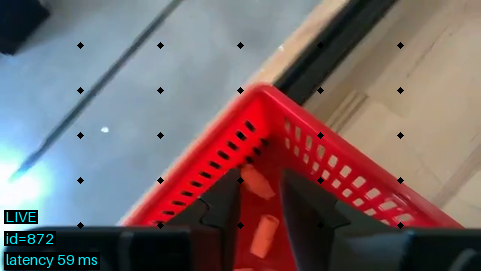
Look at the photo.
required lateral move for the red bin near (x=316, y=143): Right
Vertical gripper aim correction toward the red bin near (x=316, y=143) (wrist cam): Up
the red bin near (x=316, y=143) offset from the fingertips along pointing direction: 0.6 cm
